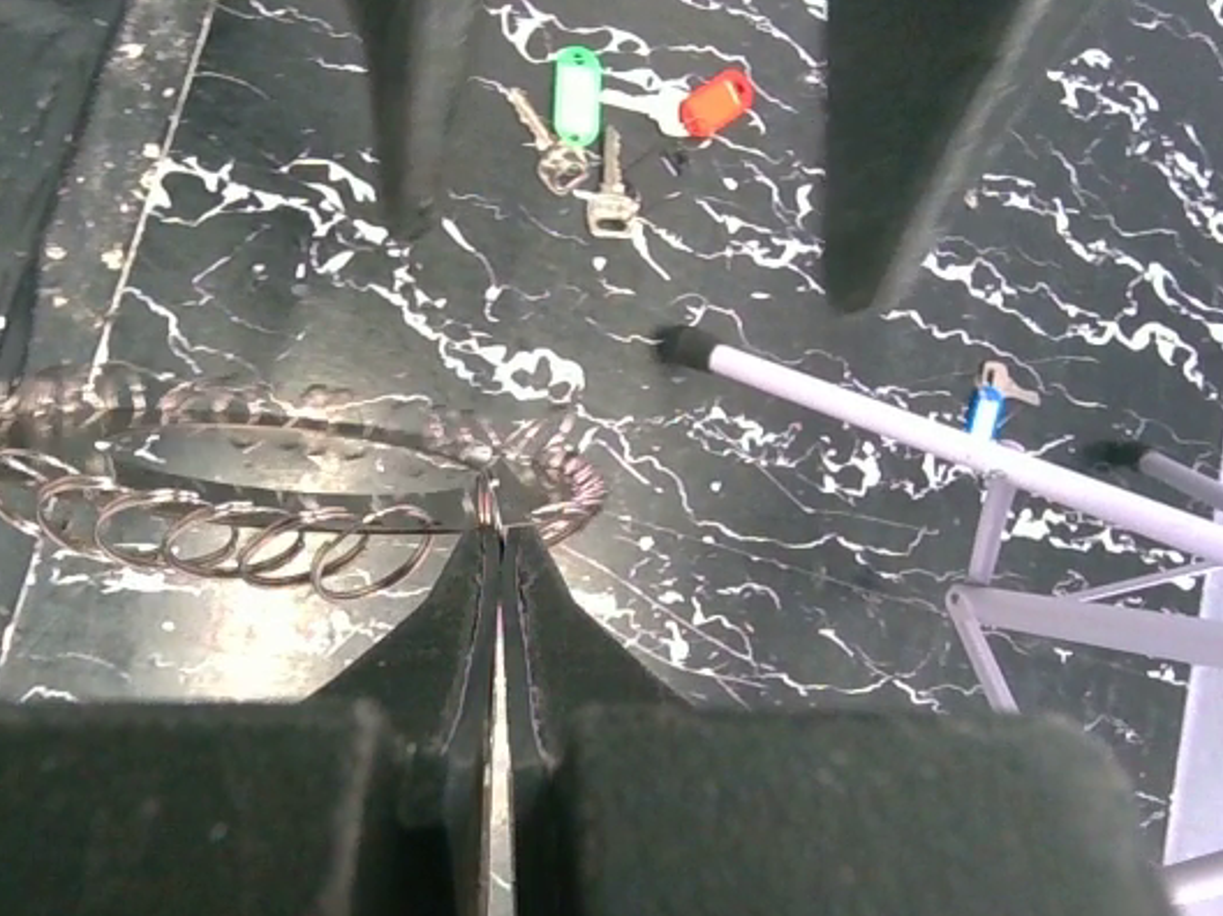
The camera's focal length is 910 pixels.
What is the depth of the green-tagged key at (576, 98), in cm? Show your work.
Physical size ~ 4.8 cm
Edges: (574, 144), (579, 47)
Apparent size = sqrt((579 - 574)**2 + (144 - 47)**2) = 97 px
Distance = focal length * physical size / apparent size = 910 * 4.8 / 97 = 45.0 cm
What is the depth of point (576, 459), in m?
0.409
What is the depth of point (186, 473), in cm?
35.8
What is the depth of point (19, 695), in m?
0.333
